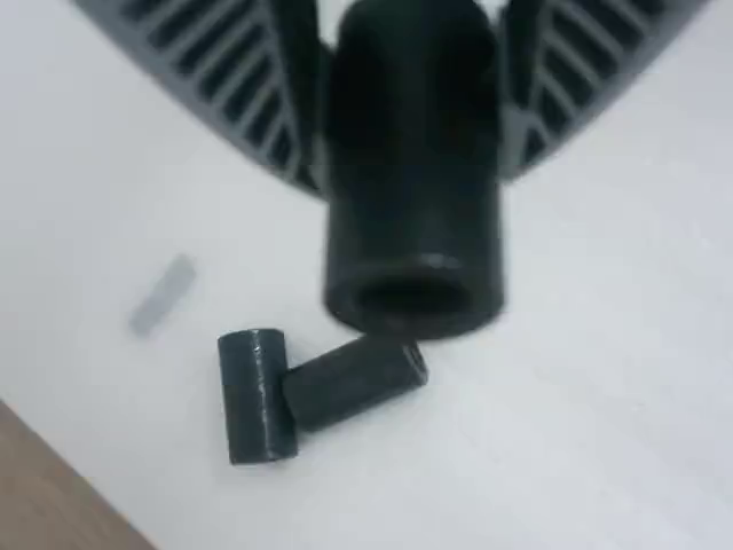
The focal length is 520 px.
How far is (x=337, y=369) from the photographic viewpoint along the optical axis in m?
0.250

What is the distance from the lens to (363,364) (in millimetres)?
249

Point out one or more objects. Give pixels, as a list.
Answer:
- black sleeve [412, 229]
